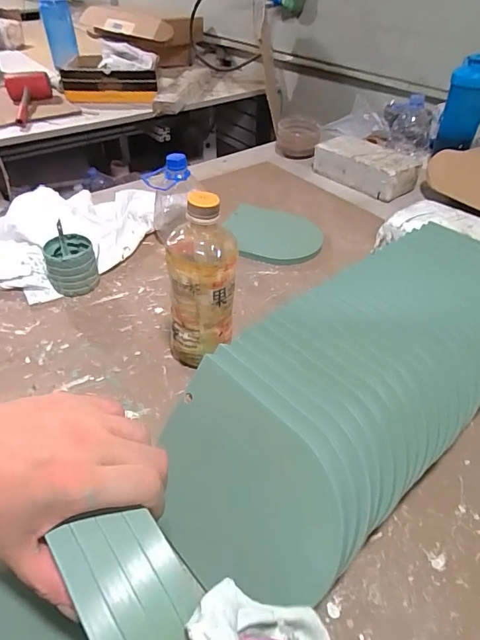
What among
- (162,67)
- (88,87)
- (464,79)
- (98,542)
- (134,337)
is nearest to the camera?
(98,542)

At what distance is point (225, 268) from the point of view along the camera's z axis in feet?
1.313

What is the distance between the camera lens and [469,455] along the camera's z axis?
41.6 cm

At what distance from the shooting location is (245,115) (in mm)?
1702

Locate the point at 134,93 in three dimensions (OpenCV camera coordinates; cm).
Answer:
(-34.9, -74.8, 138.0)

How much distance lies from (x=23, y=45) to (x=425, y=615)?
2694 mm

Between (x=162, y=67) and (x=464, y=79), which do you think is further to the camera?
(x=162, y=67)

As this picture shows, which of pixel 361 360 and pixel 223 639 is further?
pixel 361 360

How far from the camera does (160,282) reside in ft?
2.056

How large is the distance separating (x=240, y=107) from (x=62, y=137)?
2.400 feet

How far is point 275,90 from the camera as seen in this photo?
1.585 metres

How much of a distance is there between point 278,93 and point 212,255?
1441 millimetres

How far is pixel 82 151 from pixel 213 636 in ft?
7.133

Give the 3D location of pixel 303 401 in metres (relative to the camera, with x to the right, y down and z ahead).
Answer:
(0.047, 0.061, 0.310)

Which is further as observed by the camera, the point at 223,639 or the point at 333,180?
the point at 333,180

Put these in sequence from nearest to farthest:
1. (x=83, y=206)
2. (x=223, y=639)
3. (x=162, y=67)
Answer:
(x=223, y=639), (x=83, y=206), (x=162, y=67)

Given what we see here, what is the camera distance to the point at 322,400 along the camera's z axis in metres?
0.310

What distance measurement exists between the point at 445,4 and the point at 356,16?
10.41 inches

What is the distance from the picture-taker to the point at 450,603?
323mm

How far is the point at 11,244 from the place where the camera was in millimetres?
665

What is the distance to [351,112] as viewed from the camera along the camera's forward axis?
1263mm

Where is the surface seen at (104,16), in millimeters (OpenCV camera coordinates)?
(-529, -1189, 1634)

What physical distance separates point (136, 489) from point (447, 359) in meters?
0.277
